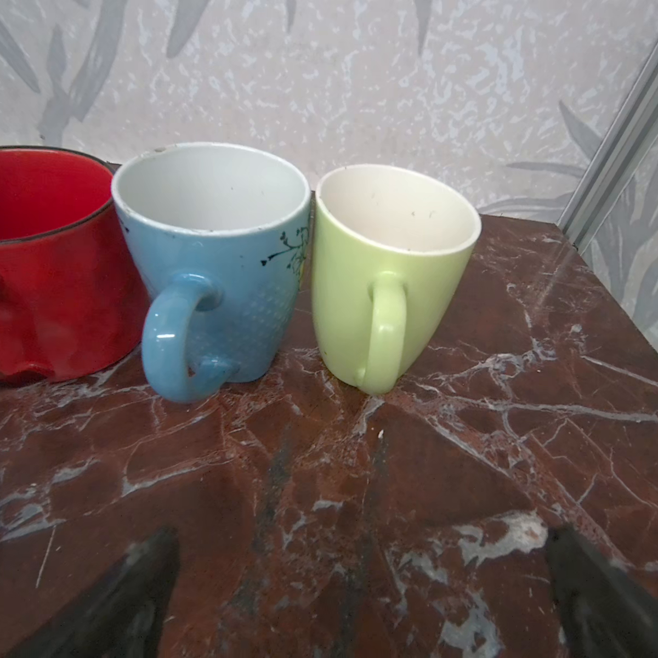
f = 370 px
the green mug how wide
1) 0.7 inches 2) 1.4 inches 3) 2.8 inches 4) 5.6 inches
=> 3)
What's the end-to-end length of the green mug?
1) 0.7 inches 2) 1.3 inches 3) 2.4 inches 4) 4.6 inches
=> 4)
